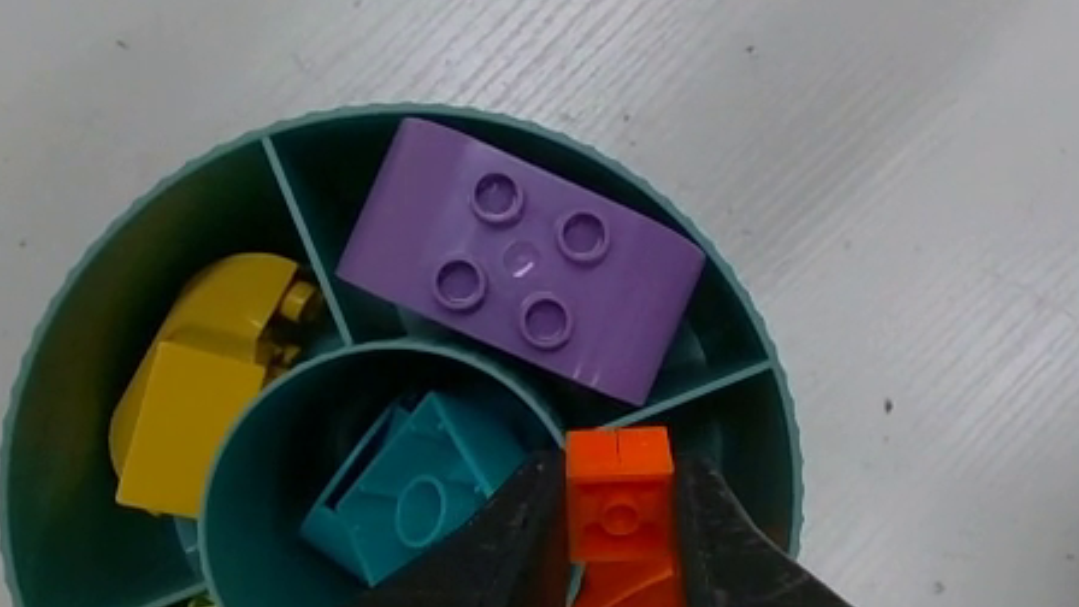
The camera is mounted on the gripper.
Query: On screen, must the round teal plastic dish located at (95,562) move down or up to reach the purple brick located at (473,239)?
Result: up
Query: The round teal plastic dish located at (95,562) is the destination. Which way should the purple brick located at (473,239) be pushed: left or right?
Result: left
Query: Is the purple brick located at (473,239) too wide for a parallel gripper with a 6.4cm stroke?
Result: no
